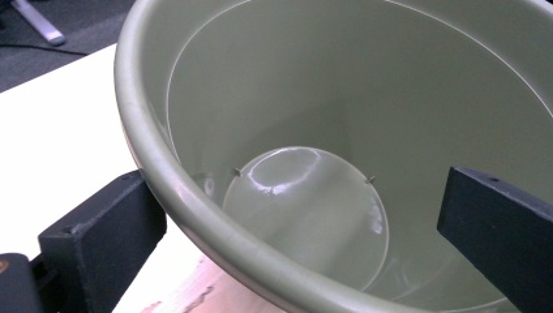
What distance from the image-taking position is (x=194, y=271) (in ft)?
0.81

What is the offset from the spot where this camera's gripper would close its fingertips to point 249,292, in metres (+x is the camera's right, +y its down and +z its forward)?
(-0.032, 0.109, 0.127)

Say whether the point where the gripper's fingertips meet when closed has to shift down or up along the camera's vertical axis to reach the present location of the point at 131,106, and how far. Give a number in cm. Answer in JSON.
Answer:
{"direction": "up", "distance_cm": 2.2}

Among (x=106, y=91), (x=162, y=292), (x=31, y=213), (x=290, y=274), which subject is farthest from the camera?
(x=106, y=91)

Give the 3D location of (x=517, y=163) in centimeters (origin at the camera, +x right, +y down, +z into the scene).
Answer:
(13.1, 0.4, 15.3)

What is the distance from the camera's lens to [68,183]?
0.28 metres

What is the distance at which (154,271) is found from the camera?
0.795ft

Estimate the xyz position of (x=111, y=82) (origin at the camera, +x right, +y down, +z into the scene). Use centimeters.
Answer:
(-21.1, -9.4, 35.9)

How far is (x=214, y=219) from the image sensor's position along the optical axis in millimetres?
67

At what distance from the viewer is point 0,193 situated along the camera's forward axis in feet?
0.88

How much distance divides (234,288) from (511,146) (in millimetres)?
223

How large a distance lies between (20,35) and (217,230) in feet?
6.34

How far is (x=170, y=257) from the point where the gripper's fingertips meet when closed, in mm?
190

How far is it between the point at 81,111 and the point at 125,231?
0.33m

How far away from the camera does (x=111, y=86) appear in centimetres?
35.6

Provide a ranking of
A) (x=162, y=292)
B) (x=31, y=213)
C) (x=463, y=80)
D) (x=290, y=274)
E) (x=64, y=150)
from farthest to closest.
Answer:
(x=64, y=150) → (x=31, y=213) → (x=162, y=292) → (x=463, y=80) → (x=290, y=274)

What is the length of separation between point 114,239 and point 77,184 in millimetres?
269

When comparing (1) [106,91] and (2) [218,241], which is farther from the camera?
(1) [106,91]

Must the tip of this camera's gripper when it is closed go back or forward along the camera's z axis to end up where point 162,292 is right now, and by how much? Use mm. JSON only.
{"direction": "forward", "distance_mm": 121}

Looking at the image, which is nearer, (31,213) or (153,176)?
(153,176)

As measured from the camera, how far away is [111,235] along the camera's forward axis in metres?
0.06

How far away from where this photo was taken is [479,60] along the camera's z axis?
0.17 meters

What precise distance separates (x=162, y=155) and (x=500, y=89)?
0.19 meters

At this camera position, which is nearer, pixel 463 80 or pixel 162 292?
pixel 463 80

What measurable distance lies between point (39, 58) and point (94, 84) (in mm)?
1383

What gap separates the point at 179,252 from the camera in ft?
0.83

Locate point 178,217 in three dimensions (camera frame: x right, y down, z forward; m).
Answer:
(-0.024, 0.015, 0.070)
